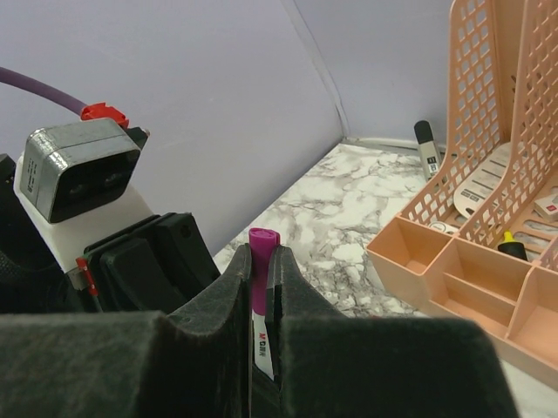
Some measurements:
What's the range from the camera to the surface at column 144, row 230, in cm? About 18.4cm.
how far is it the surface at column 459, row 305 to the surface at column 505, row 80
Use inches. About 12.7in.
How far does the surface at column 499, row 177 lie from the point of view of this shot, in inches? About 19.1in.
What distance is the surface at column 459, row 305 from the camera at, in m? About 0.397m.
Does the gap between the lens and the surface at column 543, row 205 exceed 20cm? Yes.
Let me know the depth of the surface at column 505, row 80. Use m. About 0.477m.
